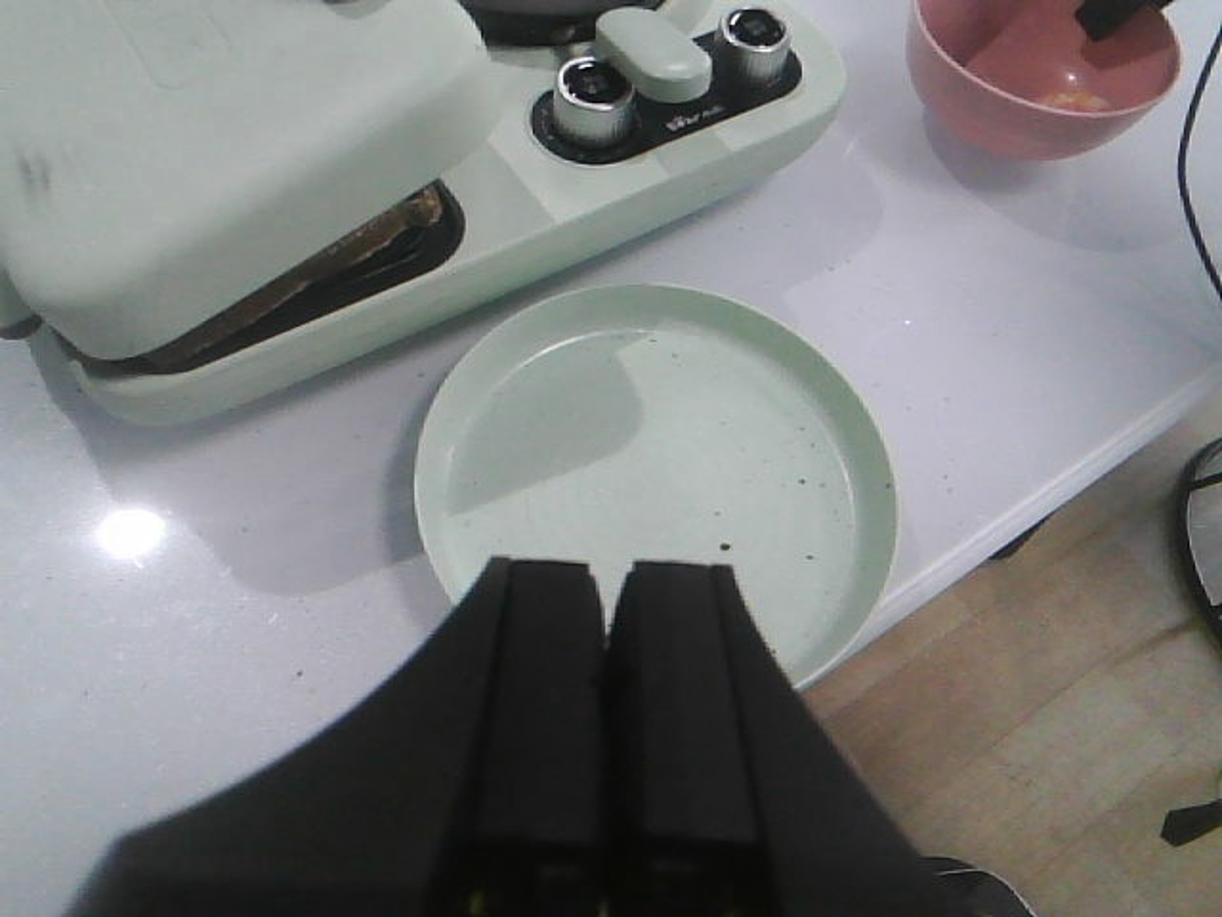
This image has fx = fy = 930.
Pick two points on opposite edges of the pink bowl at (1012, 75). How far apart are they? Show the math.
Real size ≈ 12.8 cm
Edges: (913, 80), (1173, 80)
Apparent size = 1173 - 913 = 260 px
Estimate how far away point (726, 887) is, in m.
0.071
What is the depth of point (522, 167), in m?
0.382
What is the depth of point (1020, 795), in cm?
112.1
